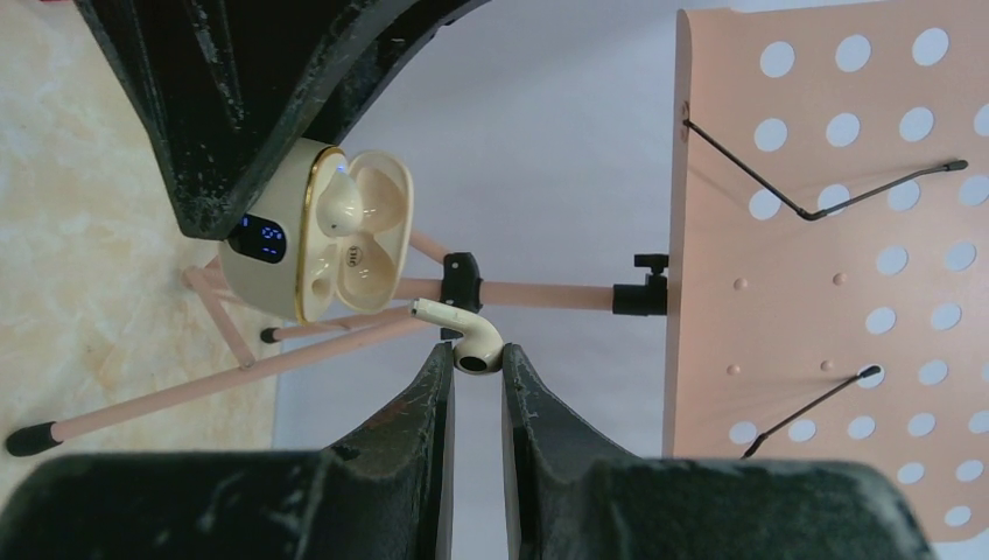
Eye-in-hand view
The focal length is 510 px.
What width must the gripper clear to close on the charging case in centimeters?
4.6
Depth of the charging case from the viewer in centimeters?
13.6
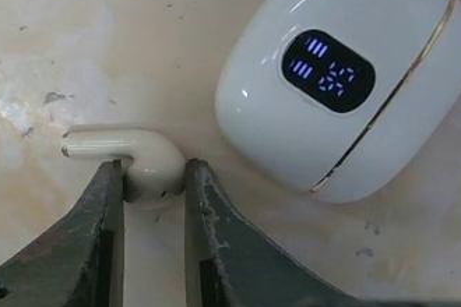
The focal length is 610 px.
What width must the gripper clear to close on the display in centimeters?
1.2
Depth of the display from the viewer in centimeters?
12.0
